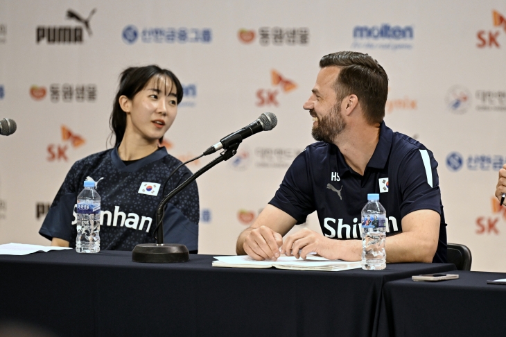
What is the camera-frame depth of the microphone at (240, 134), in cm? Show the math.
Edge pixels: (203, 153), (277, 122)
Real span across the line of sight ≈ 22.6 cm
Span in the image = √((277 - 203)² + (153 - 122)²) = 80 px
Focal length ≈ 2370 px
Depth = focal length × real span / span in the image = 2370 × 22.6 / 80 = 669.5 cm
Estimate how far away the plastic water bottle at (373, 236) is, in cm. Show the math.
Edge pixels: (373, 193), (373, 270)
Real span across the line of sight ≈ 21.3 cm
Span in the image = 270 - 193 = 77 px
Depth = focal length × real span / span in the image = 2370 × 21.3 / 77 = 655.6 cm
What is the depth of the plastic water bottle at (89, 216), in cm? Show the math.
Edge pixels: (89, 180), (87, 253)
Real span across the line of sight ≈ 21.5 cm
Span in the image = √((89 - 87)² + (253 - 180)²) = 73 px
Depth = focal length × real span / span in the image = 2370 × 21.5 / 73 = 698.0 cm
